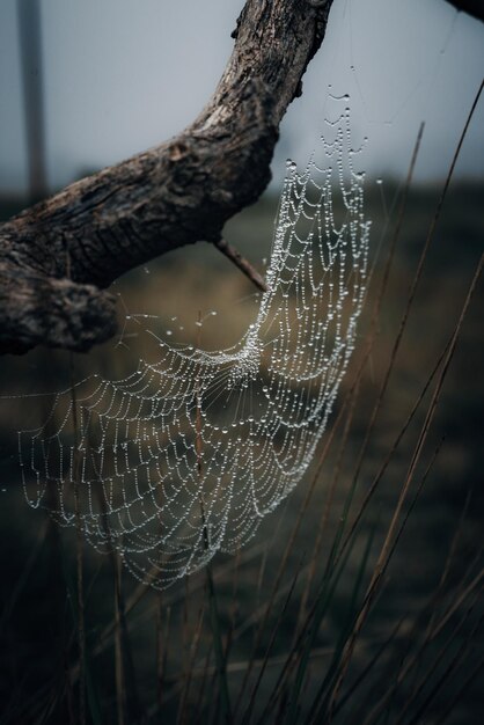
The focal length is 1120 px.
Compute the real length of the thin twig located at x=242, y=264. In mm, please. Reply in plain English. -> At full length, the thin twig located at x=242, y=264 measures close to 37 mm.
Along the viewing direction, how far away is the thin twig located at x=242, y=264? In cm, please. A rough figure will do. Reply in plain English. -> In this image, the depth of the thin twig located at x=242, y=264 is roughly 59 cm.
